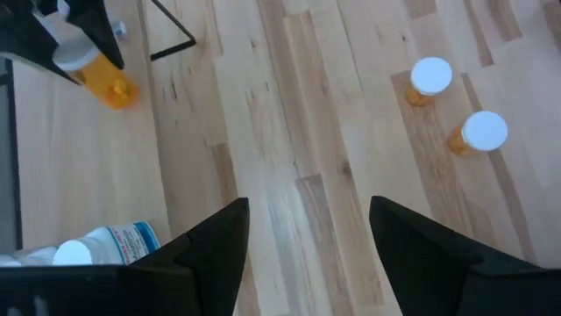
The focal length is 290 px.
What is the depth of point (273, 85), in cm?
45.4
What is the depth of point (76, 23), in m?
0.229
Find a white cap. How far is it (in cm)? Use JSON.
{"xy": [431, 73], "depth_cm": 33.9}
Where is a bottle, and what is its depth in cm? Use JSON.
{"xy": [116, 245], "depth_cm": 23.9}
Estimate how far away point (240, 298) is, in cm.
41.9
